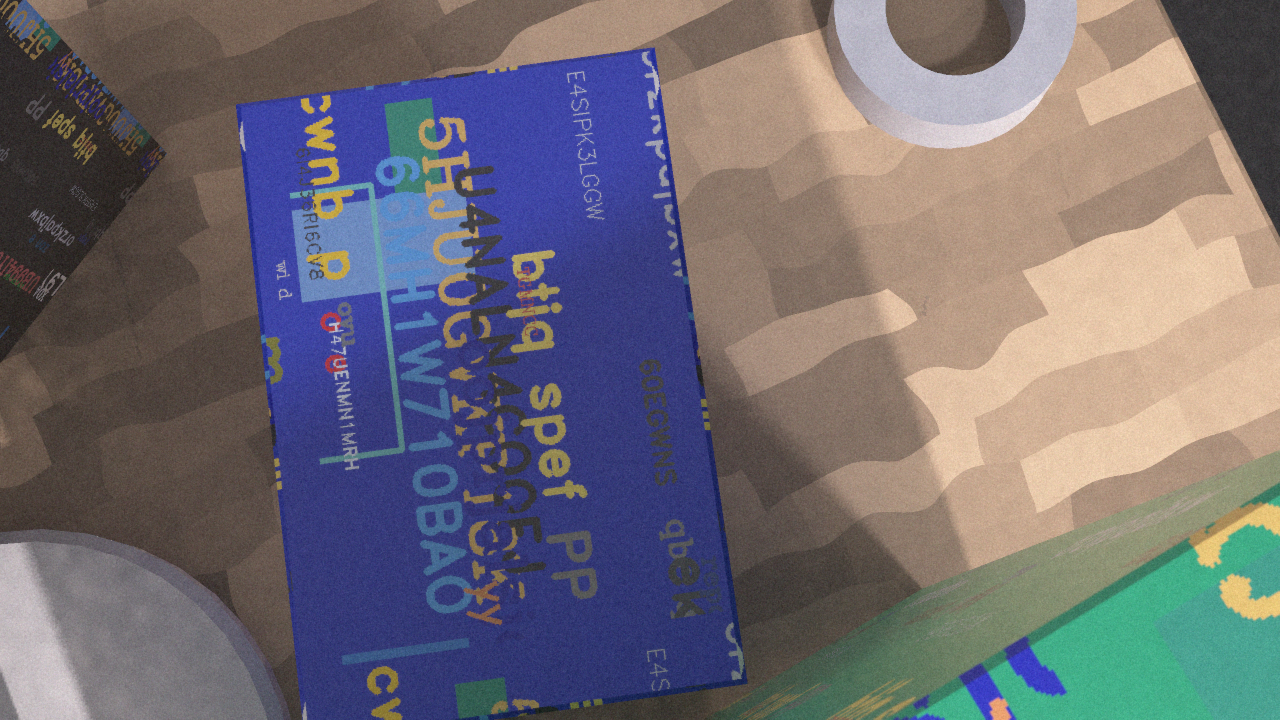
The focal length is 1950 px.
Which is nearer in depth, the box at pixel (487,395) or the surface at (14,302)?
The box at pixel (487,395).

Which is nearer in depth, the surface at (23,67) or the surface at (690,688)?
The surface at (690,688).

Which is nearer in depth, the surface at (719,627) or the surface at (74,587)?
The surface at (719,627).

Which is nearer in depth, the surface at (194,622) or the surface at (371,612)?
The surface at (371,612).

